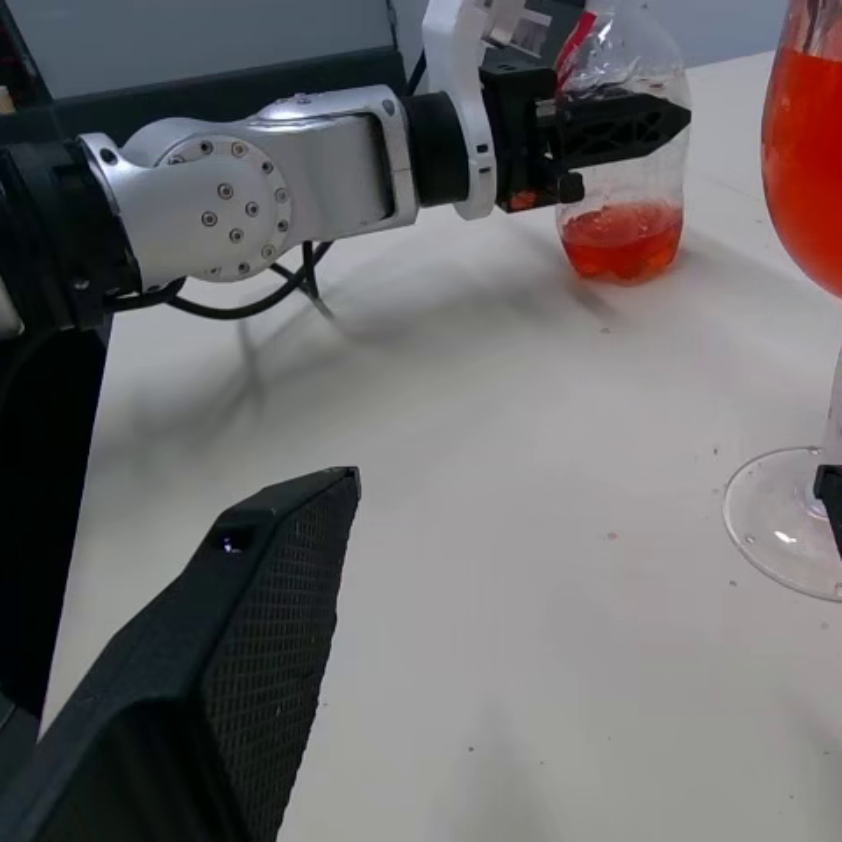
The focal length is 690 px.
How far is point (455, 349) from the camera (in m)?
0.339
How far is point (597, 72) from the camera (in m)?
0.323
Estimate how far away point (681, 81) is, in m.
0.336
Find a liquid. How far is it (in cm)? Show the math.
Pixel: (621, 244)
Opposite edges: (563, 243), (679, 243)
Apparent size = 679 − 563 = 116 px
Physical size ≈ 6.4 cm
Depth = focal length × physical size ÷ apparent size = 690 × 6.4 ÷ 116 = 38.1 cm
